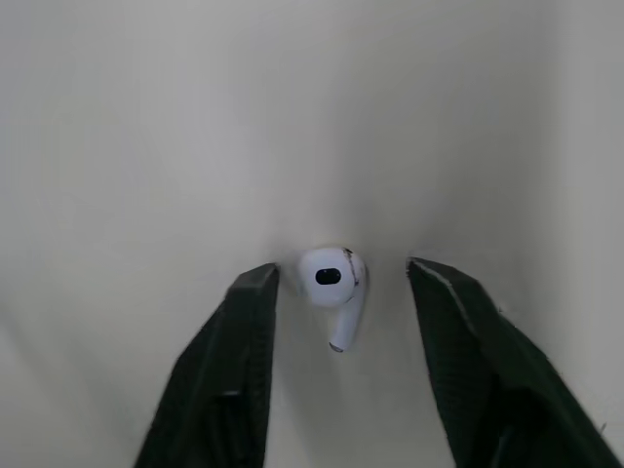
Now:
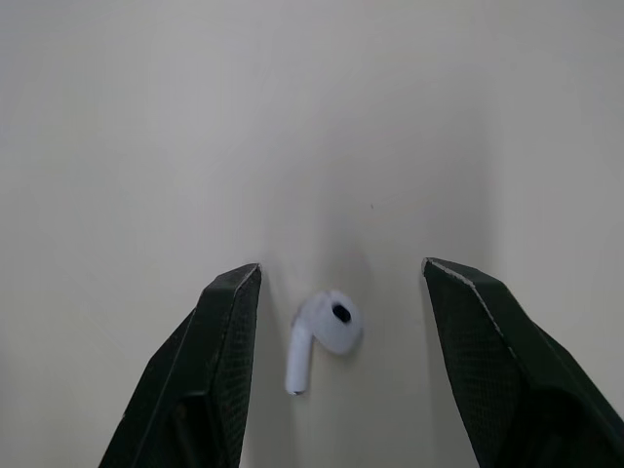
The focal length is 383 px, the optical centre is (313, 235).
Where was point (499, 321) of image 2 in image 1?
on the gripper
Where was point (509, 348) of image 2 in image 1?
on the gripper
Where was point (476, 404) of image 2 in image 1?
on the gripper
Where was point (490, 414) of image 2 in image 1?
on the gripper
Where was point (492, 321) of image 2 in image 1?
on the gripper
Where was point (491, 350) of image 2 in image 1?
on the gripper
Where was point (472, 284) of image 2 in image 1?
on the gripper
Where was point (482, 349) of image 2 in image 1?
on the gripper
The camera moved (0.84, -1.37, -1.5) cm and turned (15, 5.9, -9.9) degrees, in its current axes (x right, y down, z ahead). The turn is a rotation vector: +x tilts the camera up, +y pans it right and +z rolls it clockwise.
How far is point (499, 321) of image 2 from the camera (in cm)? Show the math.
Same point in image 1: it moves with the camera, so can't triangulate
Estimated depth ≈ 6.7 cm
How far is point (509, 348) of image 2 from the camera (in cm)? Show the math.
Same point in image 1: it moves with the camera, so can't triangulate
Estimated depth ≈ 6.2 cm
